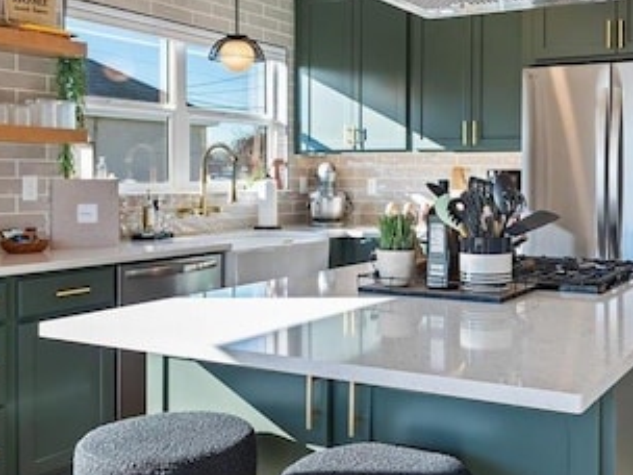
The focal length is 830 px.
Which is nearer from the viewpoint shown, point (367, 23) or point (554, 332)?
point (554, 332)

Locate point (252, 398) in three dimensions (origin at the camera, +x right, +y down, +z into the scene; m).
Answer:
(-0.15, 0.39, 2.09)

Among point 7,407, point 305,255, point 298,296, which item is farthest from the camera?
point 305,255

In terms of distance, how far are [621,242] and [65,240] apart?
8.85 feet

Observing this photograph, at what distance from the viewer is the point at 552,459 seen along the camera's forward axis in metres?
1.63

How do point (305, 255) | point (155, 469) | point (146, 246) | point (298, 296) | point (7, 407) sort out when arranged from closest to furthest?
point (155, 469)
point (298, 296)
point (7, 407)
point (146, 246)
point (305, 255)

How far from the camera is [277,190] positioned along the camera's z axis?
5.56 metres

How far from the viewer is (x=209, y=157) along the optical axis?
17.1 feet

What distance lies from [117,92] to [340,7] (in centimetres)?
173

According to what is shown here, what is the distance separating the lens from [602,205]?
13.4ft

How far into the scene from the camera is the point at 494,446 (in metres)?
1.70

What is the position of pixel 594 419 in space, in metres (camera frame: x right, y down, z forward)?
(0.53, 0.35, 1.56)

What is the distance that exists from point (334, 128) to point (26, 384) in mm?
2896

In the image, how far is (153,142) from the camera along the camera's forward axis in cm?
483

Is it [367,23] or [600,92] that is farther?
[367,23]

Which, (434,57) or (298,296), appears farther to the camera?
(434,57)

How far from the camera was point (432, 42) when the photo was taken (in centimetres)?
520

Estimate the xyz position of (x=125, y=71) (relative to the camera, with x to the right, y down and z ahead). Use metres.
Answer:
(-1.02, -0.90, 4.66)

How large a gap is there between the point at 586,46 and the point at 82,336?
10.6 ft

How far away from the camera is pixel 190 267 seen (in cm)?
397

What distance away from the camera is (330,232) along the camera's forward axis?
5.21 metres

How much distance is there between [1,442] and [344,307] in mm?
1784

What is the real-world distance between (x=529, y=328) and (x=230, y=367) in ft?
2.48
